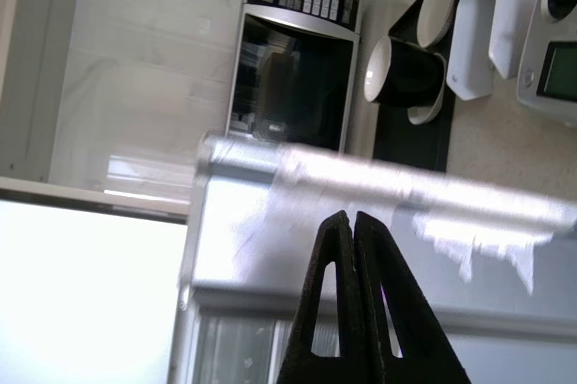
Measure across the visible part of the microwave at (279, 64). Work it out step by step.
True span: about 27.9 cm
Edge pixels: (236, 59), (354, 75)
Apparent span = sqrt((354 - 236)^2 + (75 - 59)^2) = 119 px
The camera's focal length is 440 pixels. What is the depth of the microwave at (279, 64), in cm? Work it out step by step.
Distance from the camera = focal length * true span / apparent span = 440 * 27.9 / 119 = 103.2 cm
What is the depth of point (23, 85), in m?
1.058
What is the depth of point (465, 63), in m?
0.527
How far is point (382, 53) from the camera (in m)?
0.629
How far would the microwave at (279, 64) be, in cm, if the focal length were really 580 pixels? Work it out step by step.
Distance from the camera = focal length * true span / apparent span = 580 * 27.9 / 119 = 136.0 cm
